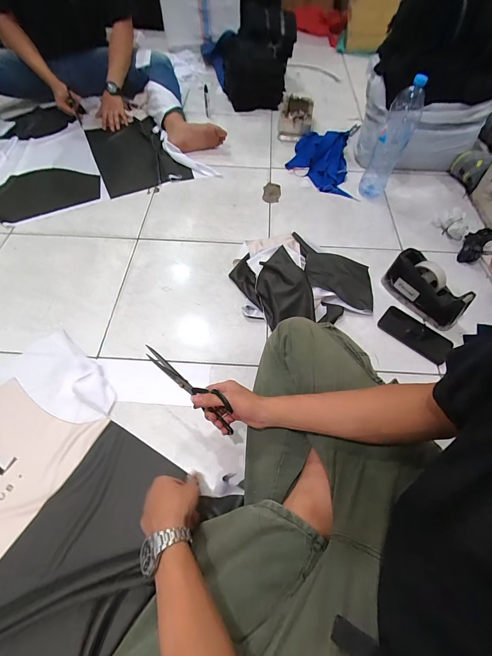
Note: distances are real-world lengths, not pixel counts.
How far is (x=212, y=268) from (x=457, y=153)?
916mm

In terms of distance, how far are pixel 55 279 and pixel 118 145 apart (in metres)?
0.68

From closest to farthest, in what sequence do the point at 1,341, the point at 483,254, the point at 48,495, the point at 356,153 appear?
the point at 48,495 → the point at 1,341 → the point at 483,254 → the point at 356,153

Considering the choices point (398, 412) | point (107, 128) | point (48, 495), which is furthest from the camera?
point (107, 128)

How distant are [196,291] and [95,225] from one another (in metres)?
0.43

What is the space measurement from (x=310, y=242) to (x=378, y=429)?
0.62 metres

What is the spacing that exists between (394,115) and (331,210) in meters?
0.28

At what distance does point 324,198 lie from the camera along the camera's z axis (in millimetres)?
987

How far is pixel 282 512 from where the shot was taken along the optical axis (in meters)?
0.46

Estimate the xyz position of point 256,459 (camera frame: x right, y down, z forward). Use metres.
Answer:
(0.018, 0.232, 0.525)

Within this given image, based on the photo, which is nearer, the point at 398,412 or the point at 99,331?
the point at 398,412

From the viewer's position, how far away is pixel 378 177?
0.98 meters

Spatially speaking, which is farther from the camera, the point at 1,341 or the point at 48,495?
the point at 1,341

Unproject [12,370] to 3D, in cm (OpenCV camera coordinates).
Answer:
(-52.7, 9.5, 67.1)

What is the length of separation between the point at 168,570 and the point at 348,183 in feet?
3.69

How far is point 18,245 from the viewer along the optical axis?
2.899ft

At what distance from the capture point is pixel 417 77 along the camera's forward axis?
728 millimetres

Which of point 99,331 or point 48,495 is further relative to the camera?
point 99,331

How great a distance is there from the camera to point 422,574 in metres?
0.33

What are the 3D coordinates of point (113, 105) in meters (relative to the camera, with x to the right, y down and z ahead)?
(-0.574, -0.966, 1.289)

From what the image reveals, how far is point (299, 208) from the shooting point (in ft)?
3.21

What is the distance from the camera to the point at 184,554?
1.218 feet

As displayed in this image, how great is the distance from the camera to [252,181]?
3.470ft
